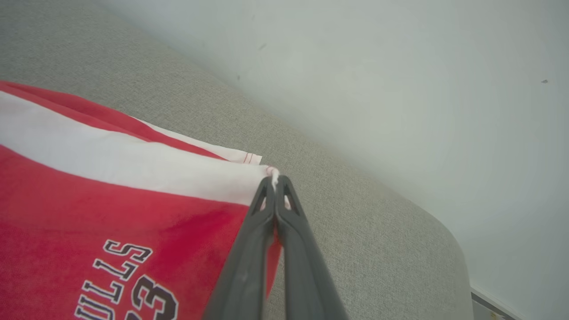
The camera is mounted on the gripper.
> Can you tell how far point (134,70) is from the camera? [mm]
Somewhere near 251 mm.
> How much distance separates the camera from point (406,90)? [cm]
Roughly 35.6 cm from the viewpoint.
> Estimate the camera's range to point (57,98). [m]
The camera is 0.185 m from point (57,98).
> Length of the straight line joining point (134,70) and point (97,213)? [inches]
About 7.5 in.
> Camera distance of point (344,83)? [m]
The depth is 0.388 m.
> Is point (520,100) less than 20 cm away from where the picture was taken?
No.
